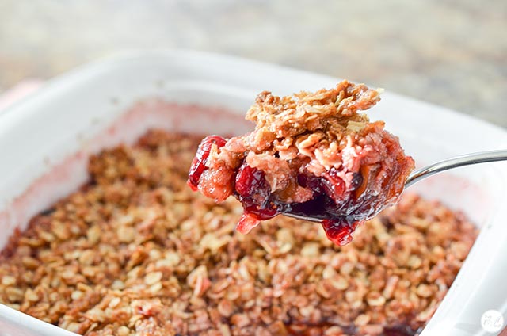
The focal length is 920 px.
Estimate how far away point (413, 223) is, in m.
0.427
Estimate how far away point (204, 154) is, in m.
0.348
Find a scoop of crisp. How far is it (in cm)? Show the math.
Position in the image: (306, 162)
Endpoints: (191, 168), (409, 157)
Apparent size = √((409 - 191)² + (168 - 157)²) = 218 px
True size ≈ 8.0 cm
Distance from the camera = focal length × true size / apparent size = 920 × 8.0 / 218 = 33.8 cm
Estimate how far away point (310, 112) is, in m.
0.334
